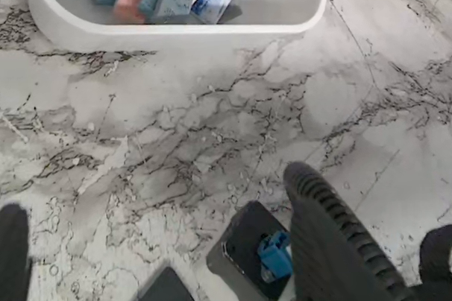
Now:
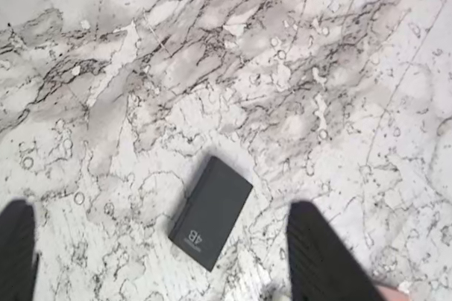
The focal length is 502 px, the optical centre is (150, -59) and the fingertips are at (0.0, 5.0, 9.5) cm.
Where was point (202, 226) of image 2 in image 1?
out of view
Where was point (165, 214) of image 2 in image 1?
out of view
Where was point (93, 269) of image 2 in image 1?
out of view
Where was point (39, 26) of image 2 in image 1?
[56, 116]
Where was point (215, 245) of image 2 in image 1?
out of view
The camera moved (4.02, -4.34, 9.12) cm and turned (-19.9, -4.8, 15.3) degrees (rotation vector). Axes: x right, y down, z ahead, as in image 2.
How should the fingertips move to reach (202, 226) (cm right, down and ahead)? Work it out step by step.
Same point in image 1: out of view, so can't triangulate
Depth ≈ 24.8 cm
Right of the camera ≈ 2.5 cm
Down from the camera ≈ 13.2 cm
Offset = (right, down, depth) - fingertips = (2.5, 13.2, 24.8) - (0.0, 5.0, 9.5) = (2.5, 8.2, 15.3) cm
Between the fingers? no
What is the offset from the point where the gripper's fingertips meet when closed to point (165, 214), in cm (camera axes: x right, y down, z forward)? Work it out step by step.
Same point in image 1: out of view, so can't triangulate
Depth ≈ 25.4 cm
Right of the camera ≈ 0.7 cm
Down from the camera ≈ 12.9 cm
Offset = (right, down, depth) - fingertips = (0.7, 12.9, 25.4) - (0.0, 5.0, 9.5) = (0.7, 7.9, 15.9) cm
Between the fingers? no
